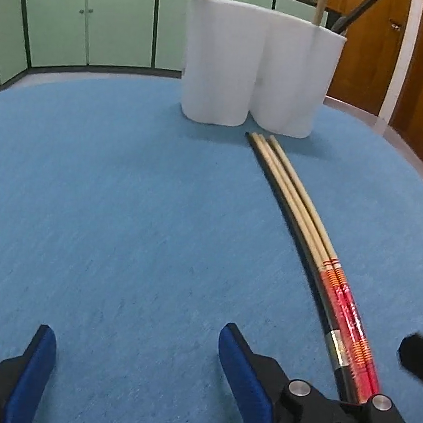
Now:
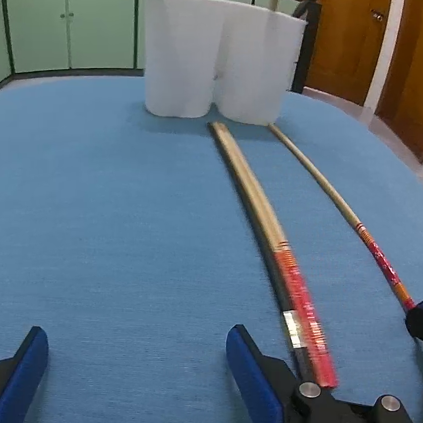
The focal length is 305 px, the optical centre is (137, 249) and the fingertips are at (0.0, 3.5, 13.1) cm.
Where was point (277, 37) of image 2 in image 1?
[318, 51]
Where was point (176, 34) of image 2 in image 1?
[219, 41]
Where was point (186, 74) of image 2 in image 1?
[227, 82]
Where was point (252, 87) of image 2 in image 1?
[290, 99]
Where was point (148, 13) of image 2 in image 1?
[191, 17]
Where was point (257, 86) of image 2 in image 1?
[295, 98]
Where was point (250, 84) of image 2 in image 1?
[288, 96]
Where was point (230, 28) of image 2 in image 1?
[272, 39]
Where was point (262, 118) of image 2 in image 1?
[297, 131]
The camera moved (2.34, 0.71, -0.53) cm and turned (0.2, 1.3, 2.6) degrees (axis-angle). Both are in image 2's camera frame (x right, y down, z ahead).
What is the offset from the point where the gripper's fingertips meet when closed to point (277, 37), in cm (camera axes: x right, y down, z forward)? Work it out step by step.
Match in image 1: (318, 51)
Lens distortion: too large to triangulate
Estimated depth: about 19.9 cm
Right of the camera: about 12.4 cm
Down from the camera: about -18.6 cm
Offset = (right, down, depth) - fingertips = (12.4, -18.6, 19.9) - (0.0, 3.5, 13.1) = (12.4, -22.1, 6.8) cm
If I closed now, would that point be between the fingertips? no
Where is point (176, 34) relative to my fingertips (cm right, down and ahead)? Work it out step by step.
Match in image 1: (219, 41)
Lens distortion: too large to triangulate
Estimated depth: about 20.7 cm
Right of the camera: about 3.3 cm
Down from the camera: about -17.9 cm
Offset = (right, down, depth) - fingertips = (3.3, -17.9, 20.7) - (0.0, 3.5, 13.1) = (3.3, -21.4, 7.6) cm
If I closed now, would that point be between the fingertips? no
